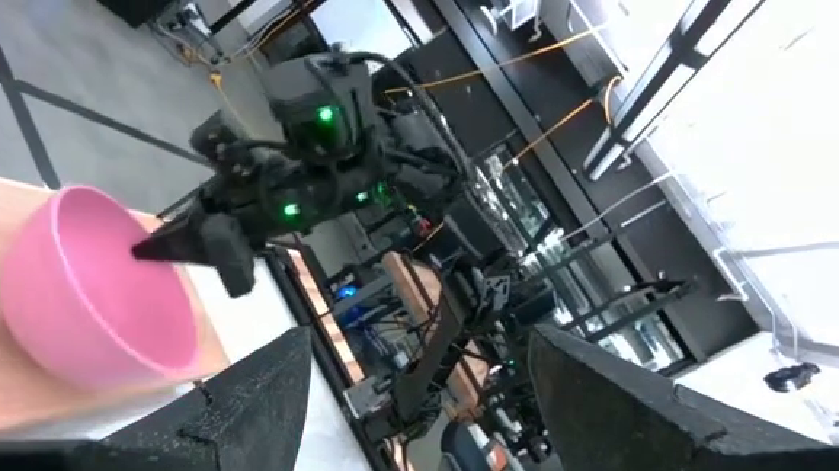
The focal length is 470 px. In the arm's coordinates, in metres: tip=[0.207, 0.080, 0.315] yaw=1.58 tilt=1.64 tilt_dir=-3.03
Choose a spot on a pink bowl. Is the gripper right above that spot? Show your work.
Pink bowl: at (77, 324)
Where the gripper would land: below the image
Offset right in the image: about -0.057 m
Offset up in the image: about 0.146 m
Image right, in the arm's axes = (cos(yaw), sin(yaw)) = (cos(1.58), sin(1.58)) = (-0.009, 1.000)
Image up, in the arm's axes = (-sin(yaw), cos(yaw)) = (-1.000, -0.009)
Move = offset right * image right + offset up * image up = -0.057 * (-0.009, 1.000) + 0.146 * (-1.000, -0.009) = (-0.145, -0.058) m
New position = tip + move = (0.207, 0.080) + (-0.145, -0.058) = (0.062, 0.022) m
Distance to move = sqrt((-0.145)^2 + (-0.058)^2) = 0.156 m
Lined up (within 0.02 m)? 0.156 >= 0.02, so no
